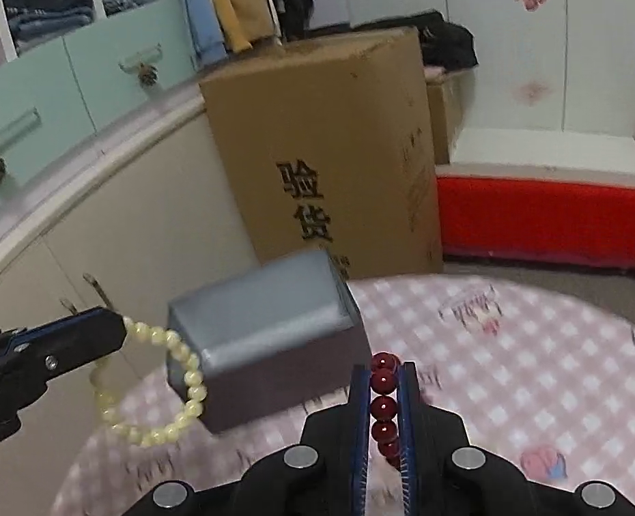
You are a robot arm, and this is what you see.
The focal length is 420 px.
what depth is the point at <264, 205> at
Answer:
1.070 meters
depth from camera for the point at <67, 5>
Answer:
0.688 meters
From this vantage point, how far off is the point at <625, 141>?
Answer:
1.110 meters
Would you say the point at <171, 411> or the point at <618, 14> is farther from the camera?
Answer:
The point at <618, 14>
